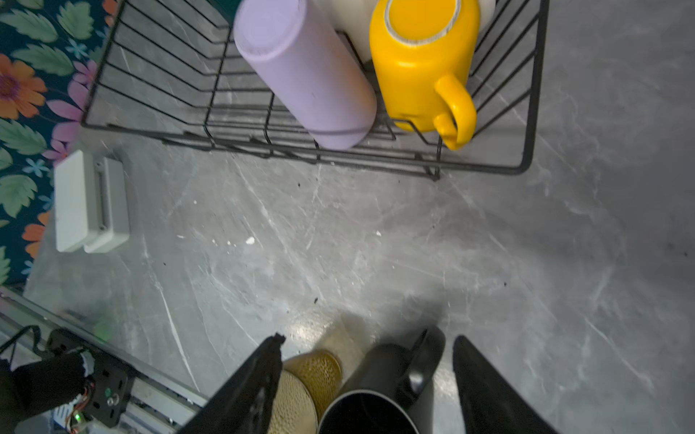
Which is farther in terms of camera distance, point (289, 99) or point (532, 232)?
point (532, 232)

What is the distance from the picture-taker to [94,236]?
1.175ft

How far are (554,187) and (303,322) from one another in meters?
0.299

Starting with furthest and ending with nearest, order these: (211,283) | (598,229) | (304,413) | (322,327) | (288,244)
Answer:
(211,283) → (288,244) → (322,327) → (598,229) → (304,413)

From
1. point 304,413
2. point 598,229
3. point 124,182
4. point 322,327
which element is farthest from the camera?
point 124,182

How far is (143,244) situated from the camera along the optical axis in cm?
38.3

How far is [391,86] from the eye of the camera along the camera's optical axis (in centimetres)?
19.3

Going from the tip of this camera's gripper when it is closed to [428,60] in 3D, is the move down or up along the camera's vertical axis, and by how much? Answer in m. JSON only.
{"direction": "up", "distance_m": 0.145}

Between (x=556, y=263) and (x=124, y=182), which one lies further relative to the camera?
(x=124, y=182)

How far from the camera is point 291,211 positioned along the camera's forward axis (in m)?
0.316

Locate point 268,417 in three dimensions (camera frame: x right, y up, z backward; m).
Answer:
(-0.033, -0.068, -0.085)

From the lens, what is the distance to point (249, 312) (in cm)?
31.1

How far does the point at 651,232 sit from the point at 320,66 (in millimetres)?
308

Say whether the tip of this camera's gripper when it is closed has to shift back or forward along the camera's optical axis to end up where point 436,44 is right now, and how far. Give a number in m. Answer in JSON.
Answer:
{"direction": "forward", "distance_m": 0.067}

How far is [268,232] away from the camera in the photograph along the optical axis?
32.2cm

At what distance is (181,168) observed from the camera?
38.5 cm

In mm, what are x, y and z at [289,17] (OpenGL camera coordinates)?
(-49, 117, -159)

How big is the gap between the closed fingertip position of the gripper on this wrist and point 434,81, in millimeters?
166

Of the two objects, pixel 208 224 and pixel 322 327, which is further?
pixel 208 224

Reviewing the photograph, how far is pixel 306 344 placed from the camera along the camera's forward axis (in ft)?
0.931

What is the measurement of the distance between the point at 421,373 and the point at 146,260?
42.9 cm

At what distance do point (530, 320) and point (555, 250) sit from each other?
0.066 metres

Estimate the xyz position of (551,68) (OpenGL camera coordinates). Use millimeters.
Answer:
(195, 137, -254)

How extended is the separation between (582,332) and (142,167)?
62.5 cm

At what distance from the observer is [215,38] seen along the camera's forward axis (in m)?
0.410

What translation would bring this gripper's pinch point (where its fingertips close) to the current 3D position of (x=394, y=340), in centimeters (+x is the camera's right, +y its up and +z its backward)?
(3.3, -7.9, -16.2)

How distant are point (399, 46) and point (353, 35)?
0.349 feet
